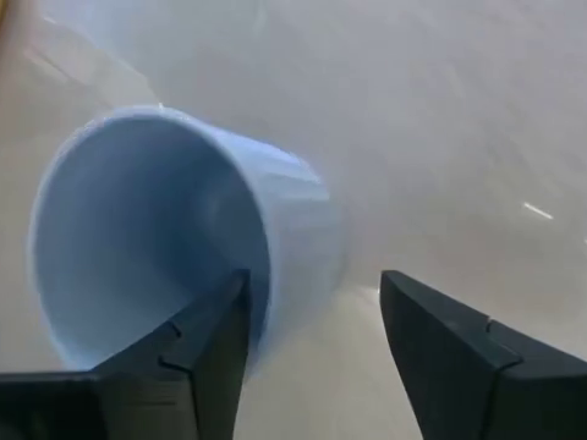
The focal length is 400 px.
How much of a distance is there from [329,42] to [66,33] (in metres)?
0.174

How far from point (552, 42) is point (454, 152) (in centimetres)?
5.5

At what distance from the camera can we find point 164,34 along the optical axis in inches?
8.67

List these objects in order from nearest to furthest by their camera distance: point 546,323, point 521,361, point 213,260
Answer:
point 521,361
point 546,323
point 213,260

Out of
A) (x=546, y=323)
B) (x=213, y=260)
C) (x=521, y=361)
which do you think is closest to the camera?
(x=521, y=361)

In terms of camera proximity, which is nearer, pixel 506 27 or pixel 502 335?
pixel 502 335

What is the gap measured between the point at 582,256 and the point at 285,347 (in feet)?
0.443

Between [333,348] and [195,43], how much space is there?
0.573ft

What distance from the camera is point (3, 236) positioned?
273 mm

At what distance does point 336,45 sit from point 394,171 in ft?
0.215

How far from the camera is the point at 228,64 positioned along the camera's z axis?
0.207m

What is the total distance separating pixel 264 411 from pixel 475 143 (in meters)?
0.164

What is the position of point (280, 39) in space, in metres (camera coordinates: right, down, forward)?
(-0.006, -0.089, 0.196)

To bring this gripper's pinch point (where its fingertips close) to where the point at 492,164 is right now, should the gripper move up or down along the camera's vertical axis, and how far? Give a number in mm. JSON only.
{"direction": "up", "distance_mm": 42}

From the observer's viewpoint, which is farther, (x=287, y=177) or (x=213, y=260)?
(x=213, y=260)

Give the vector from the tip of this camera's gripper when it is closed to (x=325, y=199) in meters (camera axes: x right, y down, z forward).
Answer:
(0.006, -0.028, 0.075)

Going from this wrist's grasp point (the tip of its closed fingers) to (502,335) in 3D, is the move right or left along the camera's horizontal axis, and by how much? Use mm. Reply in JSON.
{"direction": "right", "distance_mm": 28}

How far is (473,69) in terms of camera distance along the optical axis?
16.7cm

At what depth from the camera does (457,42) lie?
169 mm

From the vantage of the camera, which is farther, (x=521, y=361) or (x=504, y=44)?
(x=504, y=44)

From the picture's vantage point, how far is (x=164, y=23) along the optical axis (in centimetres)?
22.0

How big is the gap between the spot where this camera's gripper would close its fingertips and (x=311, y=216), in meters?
0.060

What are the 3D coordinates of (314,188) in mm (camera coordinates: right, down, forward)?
(10, -14, 181)

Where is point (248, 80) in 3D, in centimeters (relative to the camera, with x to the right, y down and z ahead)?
(-2.3, -7.2, 20.3)

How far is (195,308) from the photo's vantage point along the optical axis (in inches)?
3.07

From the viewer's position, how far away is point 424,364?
8.2cm

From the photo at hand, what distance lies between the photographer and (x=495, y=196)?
0.544ft
